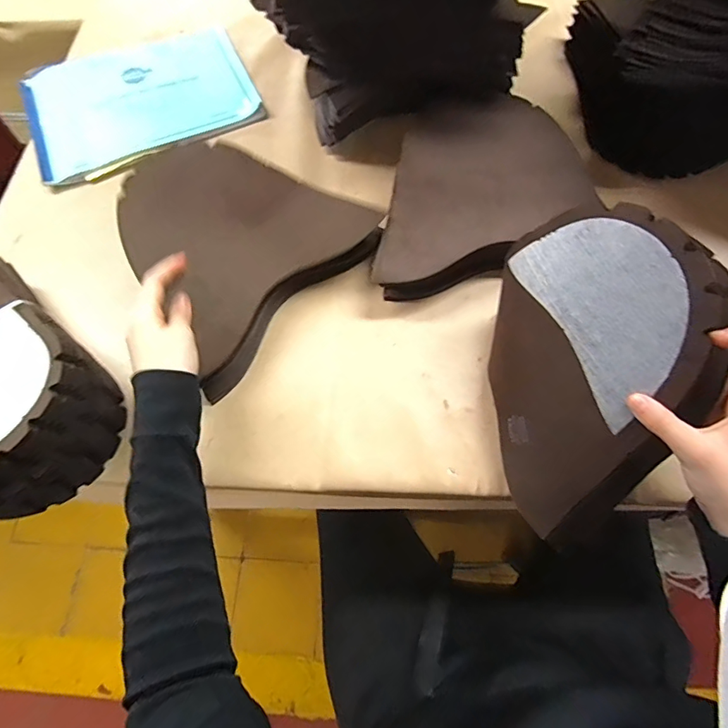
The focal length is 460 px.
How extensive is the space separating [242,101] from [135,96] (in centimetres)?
14.6

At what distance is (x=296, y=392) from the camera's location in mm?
480

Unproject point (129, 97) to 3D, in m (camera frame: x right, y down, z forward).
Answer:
(-0.318, -0.362, 0.623)

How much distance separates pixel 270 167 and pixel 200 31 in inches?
13.07

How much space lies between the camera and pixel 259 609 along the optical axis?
107.9 cm

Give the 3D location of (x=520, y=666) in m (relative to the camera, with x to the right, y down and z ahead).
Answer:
(0.154, 0.297, 0.456)

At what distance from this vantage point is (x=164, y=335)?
40.1 cm

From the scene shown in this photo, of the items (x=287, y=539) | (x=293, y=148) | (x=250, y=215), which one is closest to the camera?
(x=250, y=215)

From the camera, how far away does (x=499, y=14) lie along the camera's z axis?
1.527ft

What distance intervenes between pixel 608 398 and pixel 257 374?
33.1cm

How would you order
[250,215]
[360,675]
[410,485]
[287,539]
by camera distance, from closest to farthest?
[410,485]
[250,215]
[360,675]
[287,539]

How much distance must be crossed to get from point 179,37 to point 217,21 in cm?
5.9

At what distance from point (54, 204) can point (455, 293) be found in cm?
51.9

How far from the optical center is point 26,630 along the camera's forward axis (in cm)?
105.9

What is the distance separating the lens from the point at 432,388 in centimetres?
47.3

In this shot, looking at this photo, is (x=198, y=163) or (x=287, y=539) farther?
(x=287, y=539)

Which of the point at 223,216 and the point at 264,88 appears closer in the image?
the point at 223,216

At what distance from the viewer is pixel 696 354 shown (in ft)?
1.05

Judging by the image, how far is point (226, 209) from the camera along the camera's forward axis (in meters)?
0.48

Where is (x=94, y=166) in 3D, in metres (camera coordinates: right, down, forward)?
(-0.341, -0.250, 0.585)

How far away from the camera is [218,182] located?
492 millimetres

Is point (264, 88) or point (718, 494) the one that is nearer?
point (718, 494)

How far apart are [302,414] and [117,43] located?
0.67m
